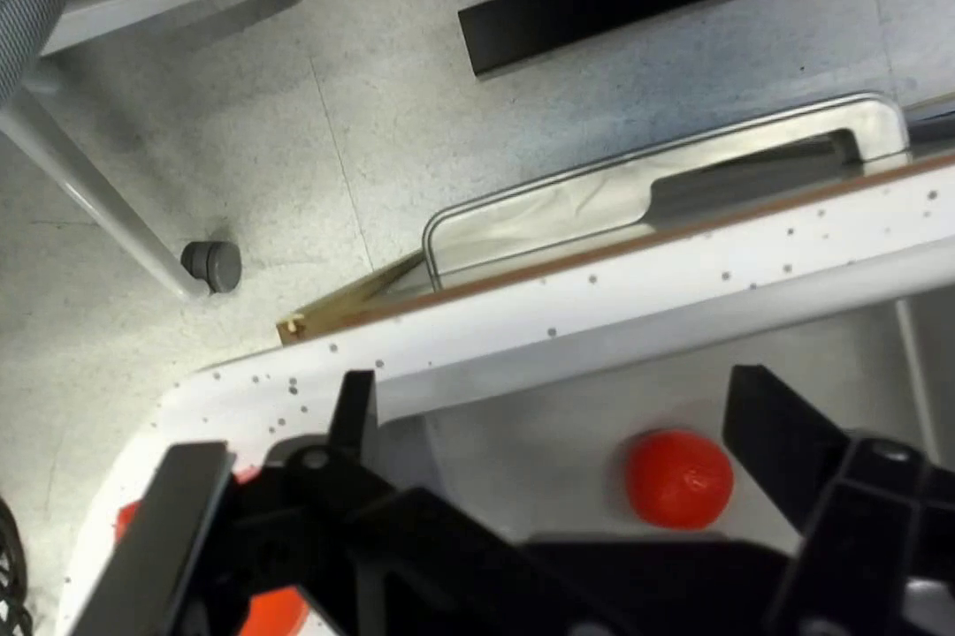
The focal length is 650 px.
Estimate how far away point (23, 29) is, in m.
0.369
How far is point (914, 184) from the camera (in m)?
0.197
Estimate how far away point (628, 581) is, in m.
0.084
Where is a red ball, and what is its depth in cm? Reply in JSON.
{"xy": [679, 469], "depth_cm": 27.8}
